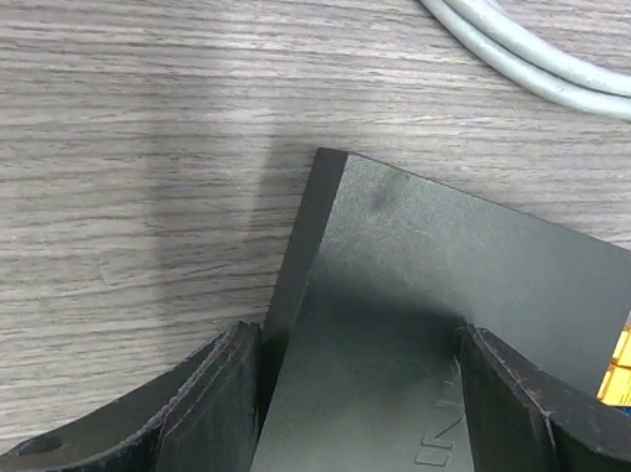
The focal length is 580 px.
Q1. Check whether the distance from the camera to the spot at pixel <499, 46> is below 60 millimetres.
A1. no

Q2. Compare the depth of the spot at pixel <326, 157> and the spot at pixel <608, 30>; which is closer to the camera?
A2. the spot at pixel <326, 157>

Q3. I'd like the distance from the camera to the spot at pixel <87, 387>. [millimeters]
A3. 149 millimetres

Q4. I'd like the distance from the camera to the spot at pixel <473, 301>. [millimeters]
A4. 144 millimetres

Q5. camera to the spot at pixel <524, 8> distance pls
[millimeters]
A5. 161 millimetres

